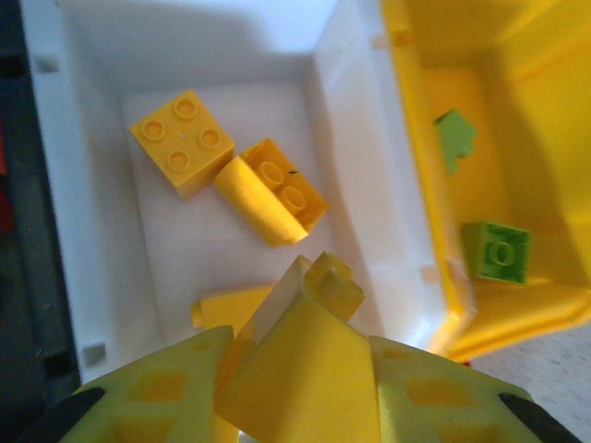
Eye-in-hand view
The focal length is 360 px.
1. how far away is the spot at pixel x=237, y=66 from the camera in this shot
The spot at pixel x=237, y=66 sits about 179 mm away.
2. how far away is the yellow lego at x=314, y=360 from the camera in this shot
The yellow lego at x=314, y=360 sits about 71 mm away.
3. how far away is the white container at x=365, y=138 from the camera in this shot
The white container at x=365, y=138 sits about 146 mm away.
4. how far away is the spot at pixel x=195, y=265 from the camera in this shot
The spot at pixel x=195, y=265 sits about 184 mm away.
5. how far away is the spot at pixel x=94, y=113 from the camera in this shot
The spot at pixel x=94, y=113 sits about 128 mm away.
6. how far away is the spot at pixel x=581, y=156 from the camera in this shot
The spot at pixel x=581, y=156 sits about 182 mm away.
